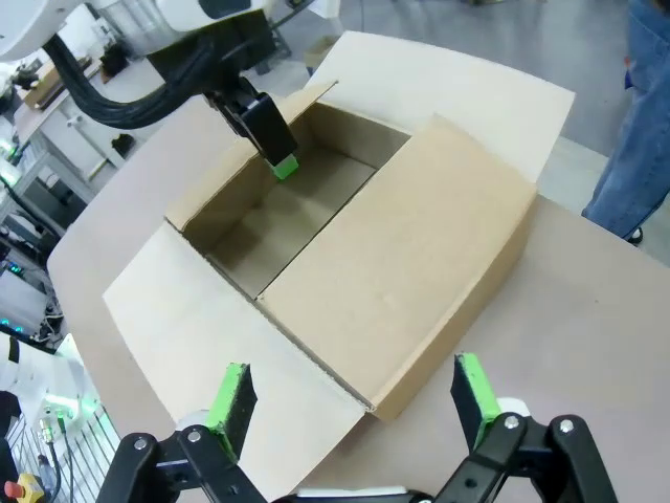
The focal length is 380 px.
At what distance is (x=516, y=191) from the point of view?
30.5 centimetres

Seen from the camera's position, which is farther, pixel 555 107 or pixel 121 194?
pixel 121 194

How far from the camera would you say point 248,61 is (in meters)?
0.248

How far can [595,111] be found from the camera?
1362mm

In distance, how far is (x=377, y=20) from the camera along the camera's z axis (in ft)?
7.110

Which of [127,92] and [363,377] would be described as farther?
[127,92]

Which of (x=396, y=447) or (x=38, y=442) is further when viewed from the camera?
(x=38, y=442)

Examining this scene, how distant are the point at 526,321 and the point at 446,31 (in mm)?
2018

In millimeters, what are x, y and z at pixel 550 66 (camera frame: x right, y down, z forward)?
(998, -903, 1408)

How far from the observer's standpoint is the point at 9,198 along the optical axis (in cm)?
131.3

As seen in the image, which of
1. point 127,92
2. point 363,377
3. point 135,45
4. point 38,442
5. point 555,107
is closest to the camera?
point 135,45

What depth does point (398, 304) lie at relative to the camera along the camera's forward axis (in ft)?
0.932

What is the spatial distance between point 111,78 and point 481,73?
4.438 metres

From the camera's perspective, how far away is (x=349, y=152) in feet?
1.732

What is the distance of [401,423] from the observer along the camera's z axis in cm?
34.5

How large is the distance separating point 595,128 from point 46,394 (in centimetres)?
216.6

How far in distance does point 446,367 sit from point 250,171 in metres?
0.344

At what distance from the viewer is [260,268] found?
0.480 metres

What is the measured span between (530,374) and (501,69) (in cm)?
32.4

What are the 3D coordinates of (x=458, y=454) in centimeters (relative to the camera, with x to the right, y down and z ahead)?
(11.5, 18.3, 31.4)

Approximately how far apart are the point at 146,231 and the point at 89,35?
4543mm

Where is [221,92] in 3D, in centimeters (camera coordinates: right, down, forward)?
(-8.5, -12.4, 25.5)

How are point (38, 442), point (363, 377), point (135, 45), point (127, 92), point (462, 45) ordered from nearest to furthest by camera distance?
point (135, 45), point (363, 377), point (38, 442), point (462, 45), point (127, 92)
